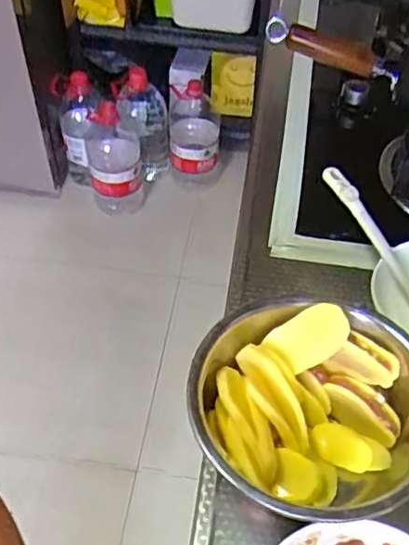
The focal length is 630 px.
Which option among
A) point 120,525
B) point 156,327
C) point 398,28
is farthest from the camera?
point 156,327

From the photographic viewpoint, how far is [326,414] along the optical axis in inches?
24.62

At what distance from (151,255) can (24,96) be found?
1.807ft

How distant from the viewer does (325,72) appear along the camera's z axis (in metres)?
0.911

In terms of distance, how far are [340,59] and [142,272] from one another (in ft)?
3.728

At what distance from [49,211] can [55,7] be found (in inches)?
21.68

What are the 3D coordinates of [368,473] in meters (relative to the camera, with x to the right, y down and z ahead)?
(0.162, 0.198, 0.594)

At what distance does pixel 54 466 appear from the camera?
1367mm

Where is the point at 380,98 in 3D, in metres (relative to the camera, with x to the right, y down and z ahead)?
(0.238, -0.232, 0.865)

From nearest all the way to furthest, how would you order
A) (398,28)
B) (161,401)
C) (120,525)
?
(398,28) < (120,525) < (161,401)

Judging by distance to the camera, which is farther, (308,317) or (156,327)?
(156,327)

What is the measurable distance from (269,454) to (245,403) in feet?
0.177

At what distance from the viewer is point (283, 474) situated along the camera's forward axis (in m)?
0.587

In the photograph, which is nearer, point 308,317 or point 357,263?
point 308,317

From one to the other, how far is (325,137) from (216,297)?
84.1 centimetres

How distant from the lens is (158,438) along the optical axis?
145.4cm

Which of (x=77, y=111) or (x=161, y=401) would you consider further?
(x=77, y=111)

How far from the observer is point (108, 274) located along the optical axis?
6.116 ft

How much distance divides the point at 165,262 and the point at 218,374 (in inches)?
51.17

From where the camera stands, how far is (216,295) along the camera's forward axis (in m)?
1.822

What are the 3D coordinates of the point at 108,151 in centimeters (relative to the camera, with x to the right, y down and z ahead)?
(-27.0, -33.6, 184.9)

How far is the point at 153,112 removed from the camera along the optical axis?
74.91 inches

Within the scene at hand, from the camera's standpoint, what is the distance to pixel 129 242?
1.894 m
